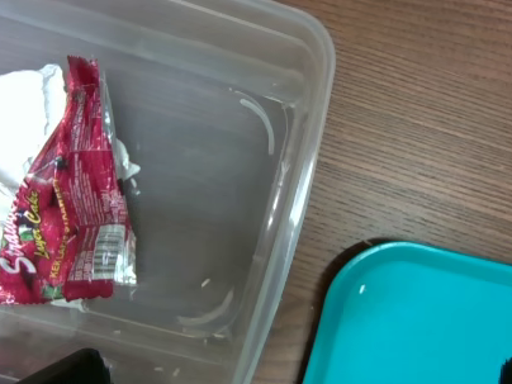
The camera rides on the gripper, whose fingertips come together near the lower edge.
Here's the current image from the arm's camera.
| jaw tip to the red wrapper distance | 18 centimeters |
